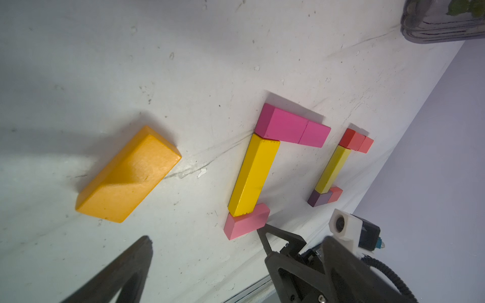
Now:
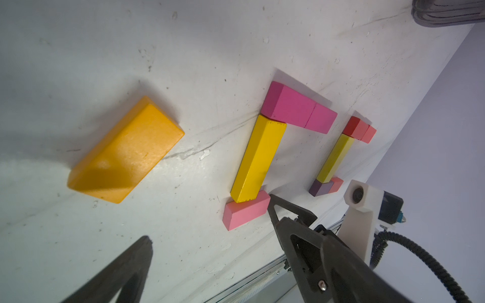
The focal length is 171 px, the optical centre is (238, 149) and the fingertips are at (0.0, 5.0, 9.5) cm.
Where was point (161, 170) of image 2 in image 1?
[160, 189]
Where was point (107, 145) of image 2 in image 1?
[111, 170]
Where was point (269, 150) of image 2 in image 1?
[264, 167]
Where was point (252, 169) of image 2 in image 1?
[247, 184]
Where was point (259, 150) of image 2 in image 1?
[253, 167]
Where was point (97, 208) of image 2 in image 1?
[101, 226]
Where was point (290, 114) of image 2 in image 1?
[283, 132]
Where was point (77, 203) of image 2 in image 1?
[83, 223]
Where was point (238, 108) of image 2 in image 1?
[233, 129]
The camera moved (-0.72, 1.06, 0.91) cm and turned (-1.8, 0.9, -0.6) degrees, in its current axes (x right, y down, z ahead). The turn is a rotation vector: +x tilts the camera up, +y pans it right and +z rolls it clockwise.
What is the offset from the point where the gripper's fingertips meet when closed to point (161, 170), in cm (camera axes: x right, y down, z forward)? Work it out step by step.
Same point in image 1: (160, 189)
Lens distortion: small, but non-square pixels can throw off triangulation
Depth ≈ 12.9 cm
Right of the camera = (x - centre x) × depth / focal length = (161 - 238) × 12.9 / 171 = -5.8 cm
Down from the camera = (y - centre y) × depth / focal length = (170 - 149) × 12.9 / 171 = 1.6 cm
From the fingertips = (right, down, depth) - fingertips = (-5.8, 1.6, 12.9) - (0.0, 5.0, 9.5) = (-5.8, -3.4, 3.4) cm
Between the fingers? no
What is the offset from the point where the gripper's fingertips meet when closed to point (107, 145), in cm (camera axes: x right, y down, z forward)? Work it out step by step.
Same point in image 1: (111, 170)
Lens distortion: small
With the camera's turn undone = (111, 170) rotated by (1.8, -0.9, 0.6) degrees = (107, 163)
Parallax in y = 163 - 145 = 18 px
Pixels from centre = 163 - 149 = 14 px
Depth = (focal length × move down - pixels from centre × move ahead) / parallax = (171 × 1.06 - 14 × 0.91) / 18 = (181.26 - 12.74) / 18 = 168.52 / 18 = 9.4 cm
Right of the camera = (x - centre x) × depth / focal length = (107 - 238) × 9.4 / 171 = -7.2 cm
Down from the camera = (y - centre y) × depth / focal length = (145 - 149) × 9.4 / 171 = -0.2 cm
From the fingertips = (right, down, depth) - fingertips = (-7.2, -0.2, 9.4) - (0.0, 5.0, 9.5) = (-7.2, -5.2, -0.1) cm
Between the fingers? no
